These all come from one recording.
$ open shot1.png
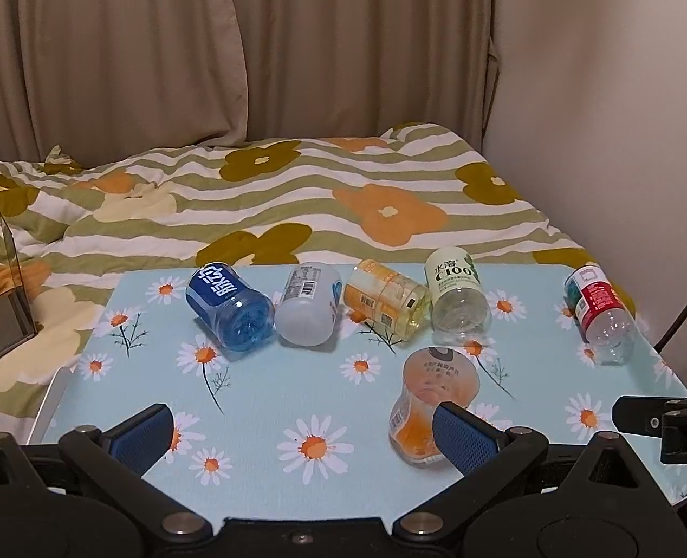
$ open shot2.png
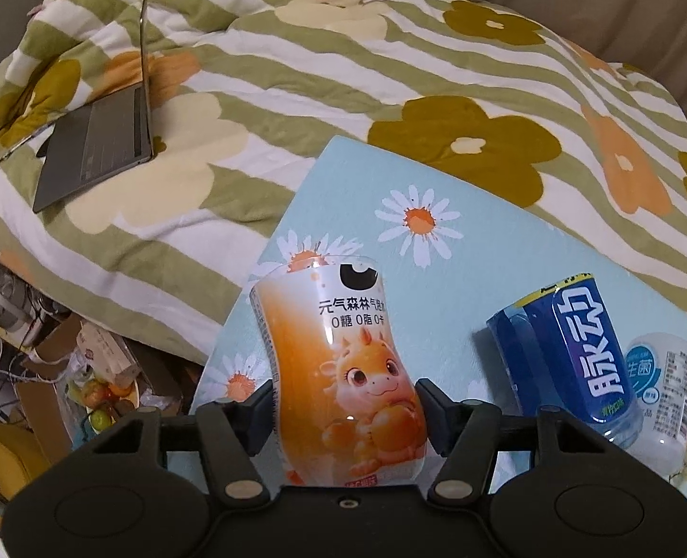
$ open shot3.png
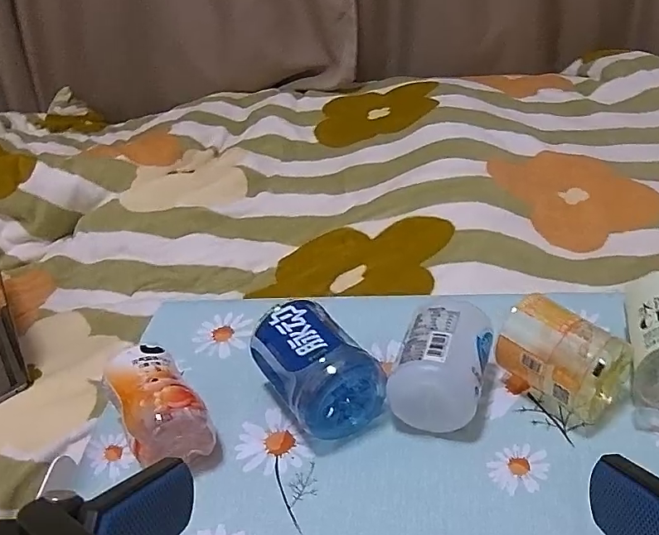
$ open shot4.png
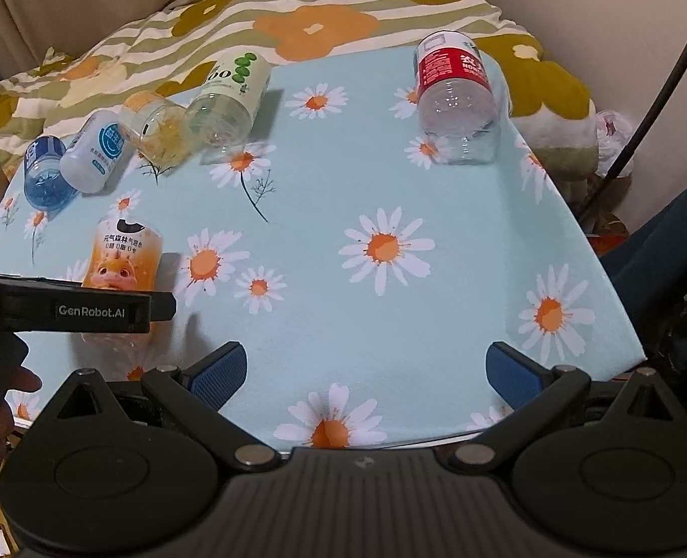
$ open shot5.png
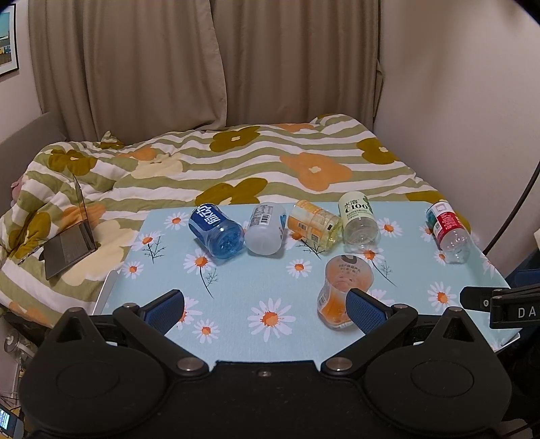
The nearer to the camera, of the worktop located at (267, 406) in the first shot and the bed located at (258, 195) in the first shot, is the worktop.
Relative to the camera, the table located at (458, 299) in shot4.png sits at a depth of 23 cm.
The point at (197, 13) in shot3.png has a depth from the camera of 143 cm.
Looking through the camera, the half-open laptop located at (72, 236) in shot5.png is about 73 cm away.
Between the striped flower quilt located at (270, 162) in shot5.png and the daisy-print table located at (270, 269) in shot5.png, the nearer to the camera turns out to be the daisy-print table.
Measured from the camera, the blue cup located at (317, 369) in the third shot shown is 38 cm away.
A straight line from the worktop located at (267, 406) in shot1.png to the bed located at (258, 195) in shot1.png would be 81 cm long.
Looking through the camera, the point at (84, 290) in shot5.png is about 60 cm away.
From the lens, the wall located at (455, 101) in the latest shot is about 72 cm away.
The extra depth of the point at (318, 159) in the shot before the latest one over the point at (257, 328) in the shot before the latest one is 6 cm.
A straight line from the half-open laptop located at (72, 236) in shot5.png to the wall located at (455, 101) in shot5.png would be 162 cm long.
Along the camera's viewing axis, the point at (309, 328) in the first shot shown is 39 cm out.
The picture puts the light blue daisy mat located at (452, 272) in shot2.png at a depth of 20 cm.
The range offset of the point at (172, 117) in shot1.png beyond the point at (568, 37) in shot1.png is 39 cm.
